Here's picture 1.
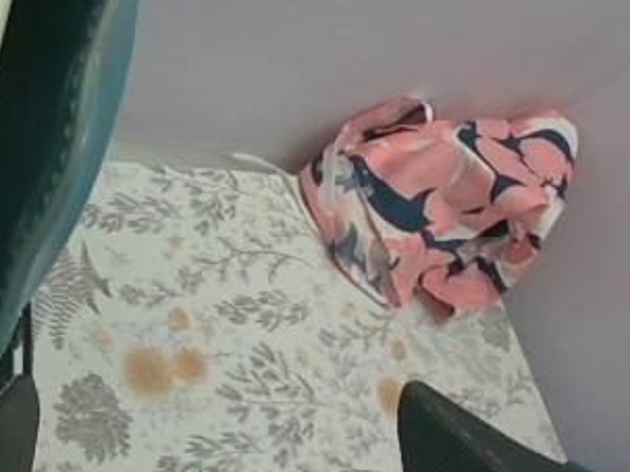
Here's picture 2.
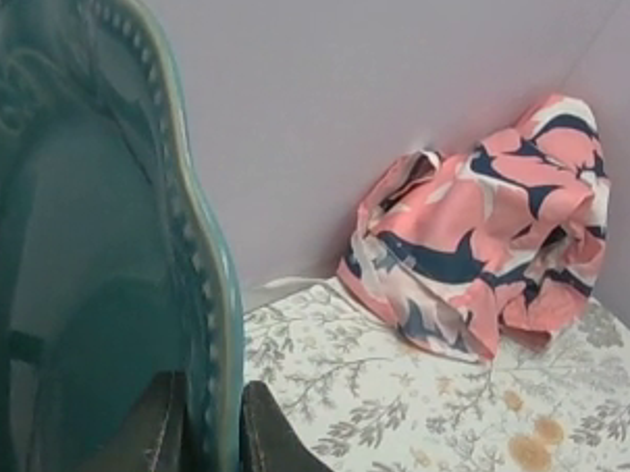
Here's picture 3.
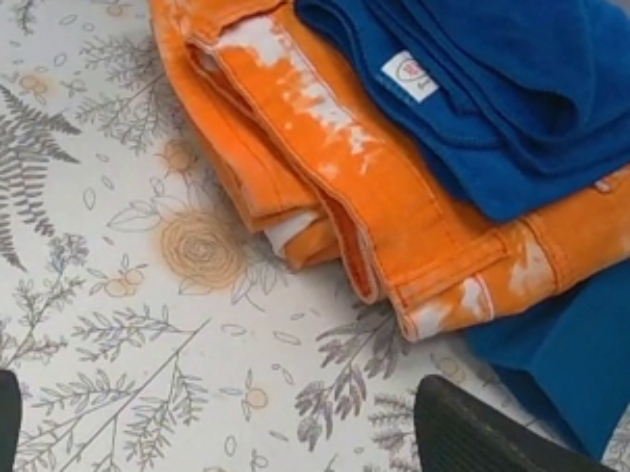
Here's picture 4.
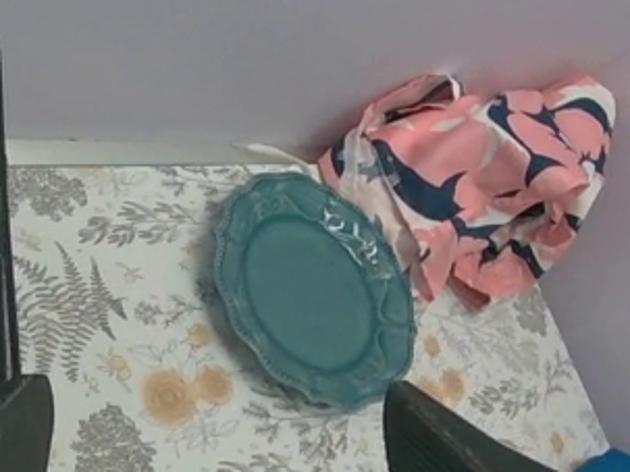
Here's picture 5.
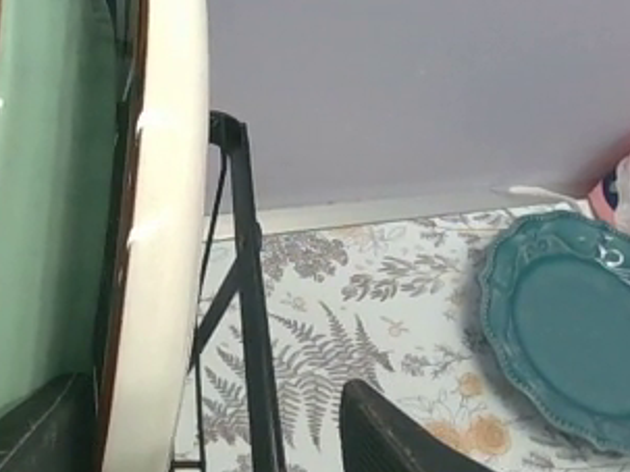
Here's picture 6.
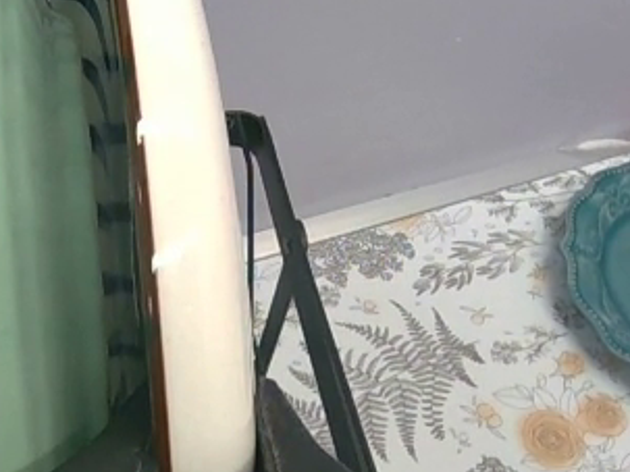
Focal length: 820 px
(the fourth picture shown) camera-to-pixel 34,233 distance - 53.3 centimetres
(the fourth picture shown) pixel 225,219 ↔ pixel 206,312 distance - 7.4 centimetres
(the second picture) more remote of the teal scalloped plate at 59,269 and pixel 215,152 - pixel 215,152
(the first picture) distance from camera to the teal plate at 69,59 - 15.3 centimetres
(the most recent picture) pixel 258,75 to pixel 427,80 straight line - 12.6 centimetres
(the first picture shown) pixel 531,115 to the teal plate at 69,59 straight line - 82.9 centimetres
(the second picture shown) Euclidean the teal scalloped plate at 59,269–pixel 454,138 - 66.6 centimetres
